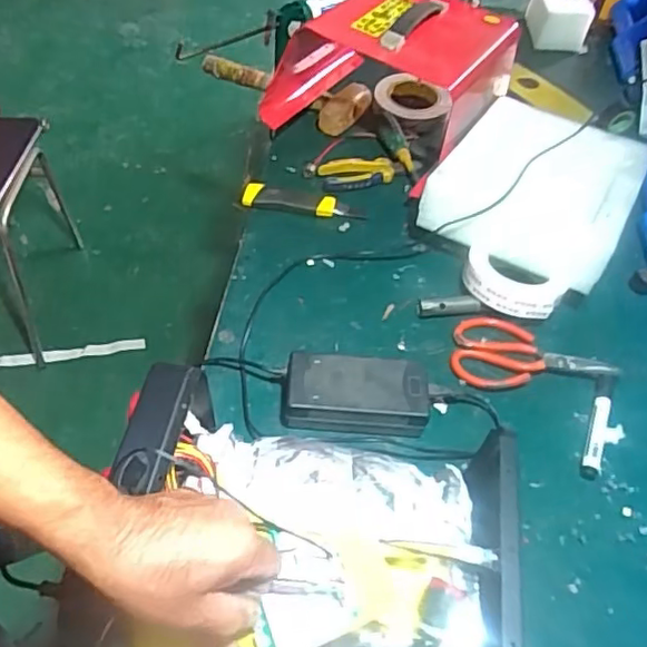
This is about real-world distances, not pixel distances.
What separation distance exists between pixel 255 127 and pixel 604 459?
73.35 inches

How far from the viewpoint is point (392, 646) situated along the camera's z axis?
50.0 centimetres

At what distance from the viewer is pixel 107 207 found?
77.62 inches

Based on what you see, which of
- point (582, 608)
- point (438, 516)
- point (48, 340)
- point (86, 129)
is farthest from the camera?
point (86, 129)

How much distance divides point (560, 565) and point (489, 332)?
273 mm

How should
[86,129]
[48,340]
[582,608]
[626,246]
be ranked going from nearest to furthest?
[582,608], [626,246], [48,340], [86,129]

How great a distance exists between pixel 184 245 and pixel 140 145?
1.724 feet

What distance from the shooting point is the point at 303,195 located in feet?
3.037

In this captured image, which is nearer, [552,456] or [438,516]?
[438,516]

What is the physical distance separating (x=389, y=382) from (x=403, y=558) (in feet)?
0.706

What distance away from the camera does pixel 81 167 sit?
2.027 metres

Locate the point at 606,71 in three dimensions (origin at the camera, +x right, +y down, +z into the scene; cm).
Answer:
(51.8, -46.3, 125.9)

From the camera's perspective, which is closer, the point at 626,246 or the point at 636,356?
the point at 636,356

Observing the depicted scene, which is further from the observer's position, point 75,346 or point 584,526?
point 75,346

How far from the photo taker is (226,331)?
79.4cm

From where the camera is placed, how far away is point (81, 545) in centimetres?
37.1

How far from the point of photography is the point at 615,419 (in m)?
0.749

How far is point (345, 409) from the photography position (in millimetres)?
695

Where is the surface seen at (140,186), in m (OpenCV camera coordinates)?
(-0.557, -0.418, 2.000)

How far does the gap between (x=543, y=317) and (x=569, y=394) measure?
0.329 feet

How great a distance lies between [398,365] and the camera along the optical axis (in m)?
0.730

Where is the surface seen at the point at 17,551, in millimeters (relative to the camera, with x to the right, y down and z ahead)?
(-263, 196, 562)

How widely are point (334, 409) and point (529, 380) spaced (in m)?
0.233
